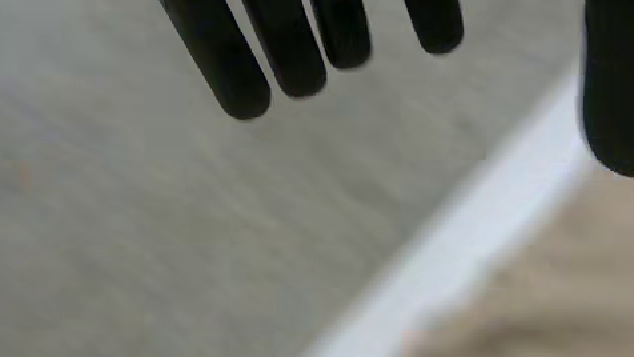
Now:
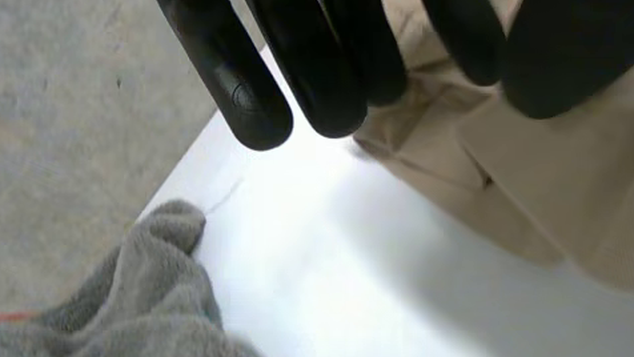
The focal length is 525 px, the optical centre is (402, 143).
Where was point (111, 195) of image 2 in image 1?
out of view
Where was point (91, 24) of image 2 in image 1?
[229, 280]
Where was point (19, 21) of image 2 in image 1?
[176, 275]
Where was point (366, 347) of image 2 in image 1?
out of view
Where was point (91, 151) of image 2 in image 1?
out of view
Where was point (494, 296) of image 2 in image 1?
out of view
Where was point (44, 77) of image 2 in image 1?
[182, 322]
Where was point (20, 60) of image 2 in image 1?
[168, 306]
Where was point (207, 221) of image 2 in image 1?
out of view
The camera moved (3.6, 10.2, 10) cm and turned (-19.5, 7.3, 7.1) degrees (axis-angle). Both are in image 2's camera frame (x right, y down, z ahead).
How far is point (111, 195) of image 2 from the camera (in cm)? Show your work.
In image 1: out of view, so can't triangulate
Estimated depth ≈ 57.0 cm
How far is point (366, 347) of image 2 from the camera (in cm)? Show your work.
In image 1: out of view, so can't triangulate
Estimated depth ≈ 19.4 cm
